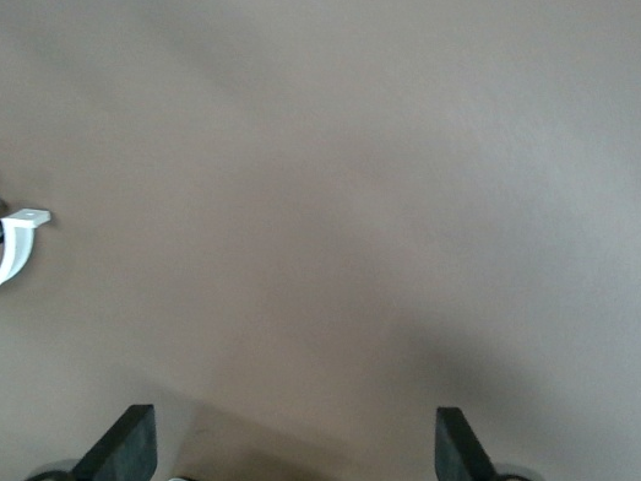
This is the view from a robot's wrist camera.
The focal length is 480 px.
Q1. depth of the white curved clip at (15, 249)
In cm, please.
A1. Approx. 40.2 cm

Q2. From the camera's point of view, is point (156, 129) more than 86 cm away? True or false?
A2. False

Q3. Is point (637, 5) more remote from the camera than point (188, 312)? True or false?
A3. False

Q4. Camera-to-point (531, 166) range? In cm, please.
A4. Approx. 36.6 cm

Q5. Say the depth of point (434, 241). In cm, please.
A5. Approx. 39.7 cm

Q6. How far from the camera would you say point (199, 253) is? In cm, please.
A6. Approx. 41.7 cm

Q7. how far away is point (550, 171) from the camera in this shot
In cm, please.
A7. Approx. 36.7 cm

